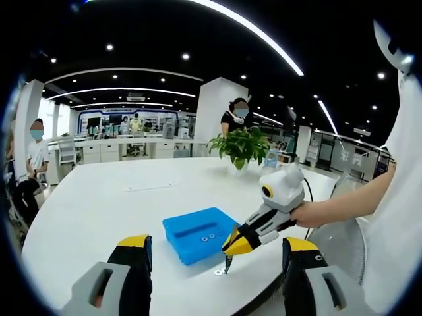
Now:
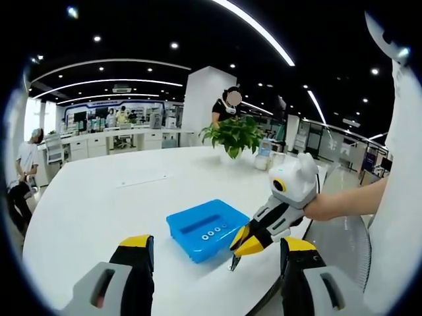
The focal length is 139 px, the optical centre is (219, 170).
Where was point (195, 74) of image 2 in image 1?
[207, 84]
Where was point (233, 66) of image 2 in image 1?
[244, 77]
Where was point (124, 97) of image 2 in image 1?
[138, 105]
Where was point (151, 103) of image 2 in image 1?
[164, 113]
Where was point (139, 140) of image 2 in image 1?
[152, 149]
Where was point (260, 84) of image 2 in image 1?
[271, 95]
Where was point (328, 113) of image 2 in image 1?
[339, 123]
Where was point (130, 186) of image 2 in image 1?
[136, 191]
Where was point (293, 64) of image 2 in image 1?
[303, 74]
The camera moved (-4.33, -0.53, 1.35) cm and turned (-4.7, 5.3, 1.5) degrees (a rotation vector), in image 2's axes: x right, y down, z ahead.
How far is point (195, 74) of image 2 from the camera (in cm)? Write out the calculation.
In image 1: (207, 84)
Lens distortion: too large to triangulate
Depth ~ 304.6 cm
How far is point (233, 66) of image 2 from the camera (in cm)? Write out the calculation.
In image 1: (244, 77)
Lens distortion: too large to triangulate
Depth ~ 267.4 cm
